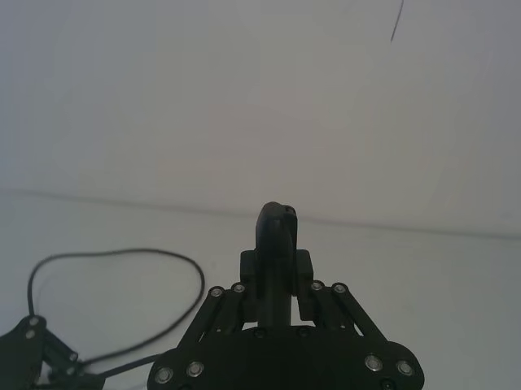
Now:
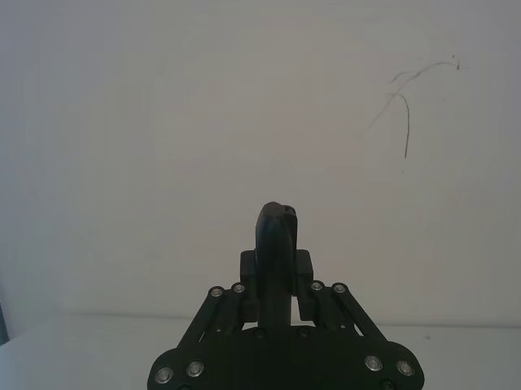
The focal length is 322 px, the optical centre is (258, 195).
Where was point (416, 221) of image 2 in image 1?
[394, 109]
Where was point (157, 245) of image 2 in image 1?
[109, 106]
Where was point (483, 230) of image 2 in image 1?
[459, 127]
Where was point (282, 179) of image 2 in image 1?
[255, 39]
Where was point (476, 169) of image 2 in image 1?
[473, 55]
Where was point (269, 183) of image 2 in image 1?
[239, 42]
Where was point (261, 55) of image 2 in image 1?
out of view
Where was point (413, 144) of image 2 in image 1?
[412, 13]
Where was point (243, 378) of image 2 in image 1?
on the gripper
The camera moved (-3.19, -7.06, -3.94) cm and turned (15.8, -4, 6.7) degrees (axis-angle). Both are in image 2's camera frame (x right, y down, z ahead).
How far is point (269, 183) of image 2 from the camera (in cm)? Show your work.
Match in image 1: (239, 42)
Lens distortion: small
With the camera's turn undone = (239, 42) rotated by (-15.8, 4, -6.7) degrees = (251, 142)
Shift in y = 142 - 183 = -41 px
Pixels from centre = 142 - 195 = -53 px
Depth = (focal length * move down - pixels from centre * move ahead) / shift = (322 * (-7.06) - (-53) * (-3.94)) / (-41) = (-2273.32 - 208.82) / (-41) = -2482.14 / (-41) = 60.5 cm
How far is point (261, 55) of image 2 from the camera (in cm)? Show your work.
Match in image 1: out of view, so can't triangulate
Estimated depth: about 54.6 cm
